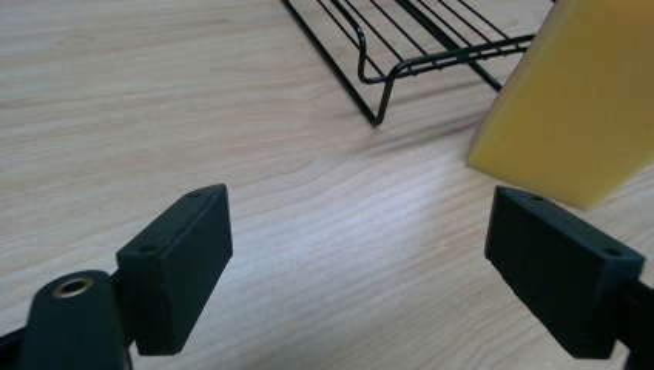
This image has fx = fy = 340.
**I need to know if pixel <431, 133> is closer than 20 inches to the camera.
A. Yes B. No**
A. Yes

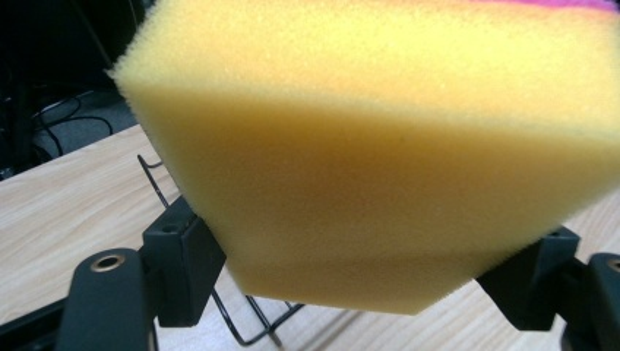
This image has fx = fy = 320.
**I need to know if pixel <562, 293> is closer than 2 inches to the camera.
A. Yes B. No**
B. No

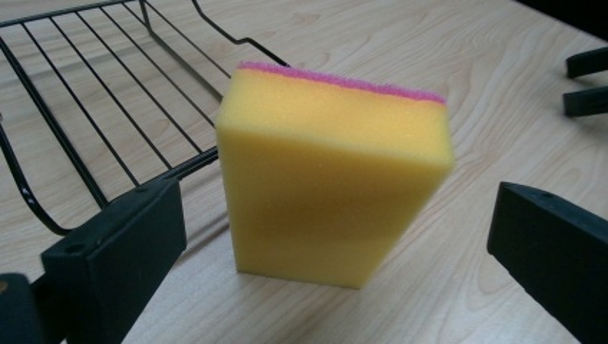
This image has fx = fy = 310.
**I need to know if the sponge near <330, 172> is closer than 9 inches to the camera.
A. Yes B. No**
A. Yes

